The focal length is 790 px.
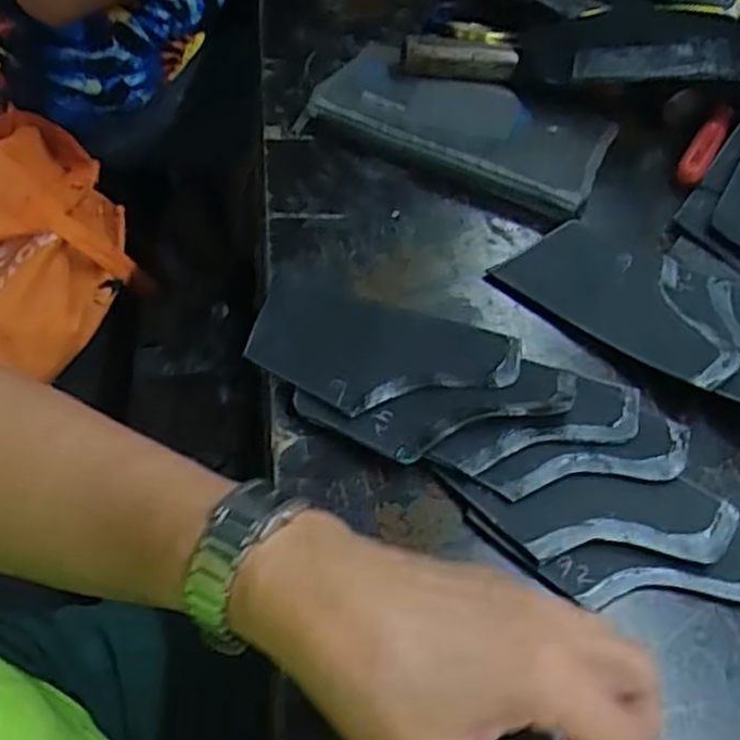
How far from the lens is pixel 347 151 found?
1.801ft

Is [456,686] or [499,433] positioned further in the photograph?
[499,433]

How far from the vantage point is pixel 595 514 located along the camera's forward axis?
379mm

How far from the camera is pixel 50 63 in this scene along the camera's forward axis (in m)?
0.756

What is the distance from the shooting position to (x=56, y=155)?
0.795 meters

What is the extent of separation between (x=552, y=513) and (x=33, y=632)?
0.920 ft

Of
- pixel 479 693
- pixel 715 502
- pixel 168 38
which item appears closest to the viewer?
pixel 479 693

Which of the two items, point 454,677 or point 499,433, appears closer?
point 454,677

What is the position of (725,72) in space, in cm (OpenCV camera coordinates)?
(23.9, -20.0, 52.8)

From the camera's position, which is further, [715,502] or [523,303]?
[523,303]

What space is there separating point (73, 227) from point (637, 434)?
0.512 metres

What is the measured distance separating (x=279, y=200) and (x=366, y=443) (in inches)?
7.82

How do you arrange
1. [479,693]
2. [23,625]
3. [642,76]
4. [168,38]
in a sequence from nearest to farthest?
[479,693] < [23,625] < [642,76] < [168,38]

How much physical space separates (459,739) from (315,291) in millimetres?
272

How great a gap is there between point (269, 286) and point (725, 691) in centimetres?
30.7

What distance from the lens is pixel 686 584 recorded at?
1.210 ft

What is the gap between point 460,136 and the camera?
550 mm

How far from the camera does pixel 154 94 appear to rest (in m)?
0.758

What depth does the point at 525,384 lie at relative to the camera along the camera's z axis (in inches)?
16.36

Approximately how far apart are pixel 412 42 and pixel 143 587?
44.0cm

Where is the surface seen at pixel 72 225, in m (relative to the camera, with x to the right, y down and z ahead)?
(-0.259, -0.126, 0.685)

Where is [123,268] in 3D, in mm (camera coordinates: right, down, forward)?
(-225, -92, 717)

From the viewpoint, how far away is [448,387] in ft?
1.355
